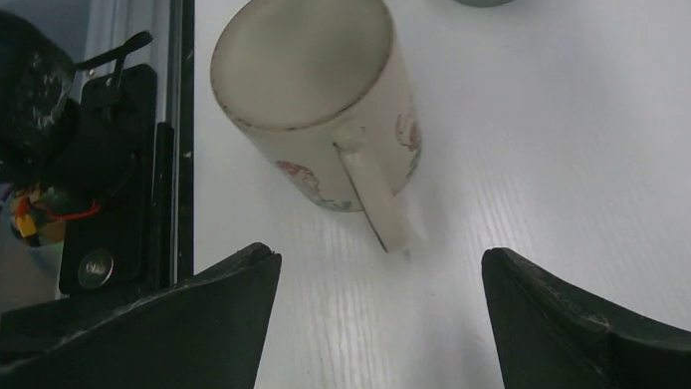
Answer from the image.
Query: how far ahead of the gripper tips is the mug at <309, 74> along its axis
[m]
Result: 0.102 metres
Query: How far sideways must you move the gripper to be aligned with the mug at <309, 74> (m)?
Result: left 0.035 metres
